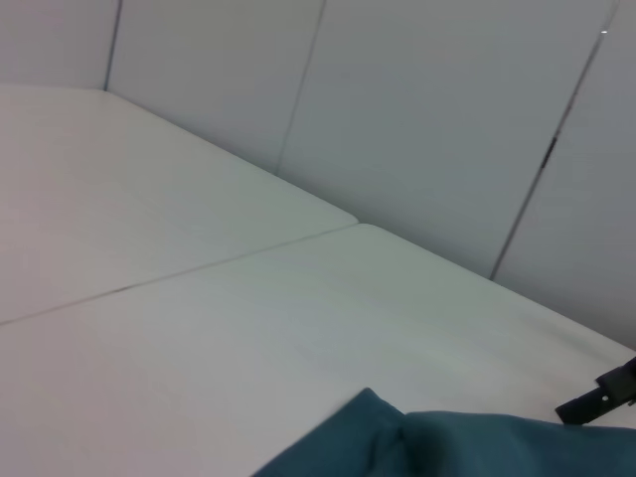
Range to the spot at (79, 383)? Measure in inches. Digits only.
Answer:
15.6
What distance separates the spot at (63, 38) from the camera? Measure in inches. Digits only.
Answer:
40.8
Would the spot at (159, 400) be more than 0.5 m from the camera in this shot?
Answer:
no
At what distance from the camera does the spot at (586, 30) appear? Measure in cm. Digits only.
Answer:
74.4
